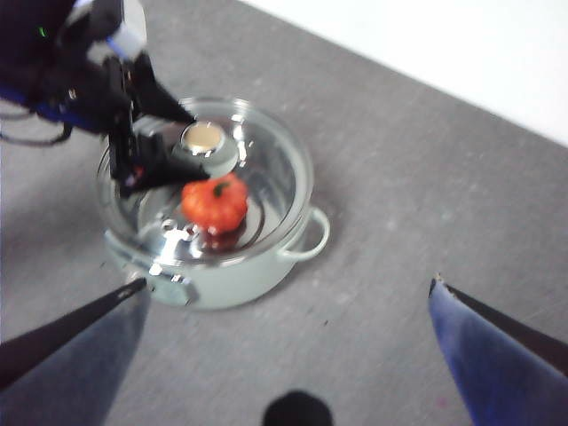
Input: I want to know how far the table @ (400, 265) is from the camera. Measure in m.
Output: Depth: 0.560 metres.
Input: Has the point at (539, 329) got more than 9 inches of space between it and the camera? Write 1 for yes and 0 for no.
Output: 1
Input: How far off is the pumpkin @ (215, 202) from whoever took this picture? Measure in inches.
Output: It's about 18.4 inches away.
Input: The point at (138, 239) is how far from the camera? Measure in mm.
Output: It's roughly 411 millimetres from the lens.
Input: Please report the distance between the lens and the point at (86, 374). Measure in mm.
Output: I'd estimate 94 millimetres.
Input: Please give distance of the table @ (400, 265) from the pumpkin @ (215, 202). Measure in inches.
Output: They're about 10.7 inches apart.
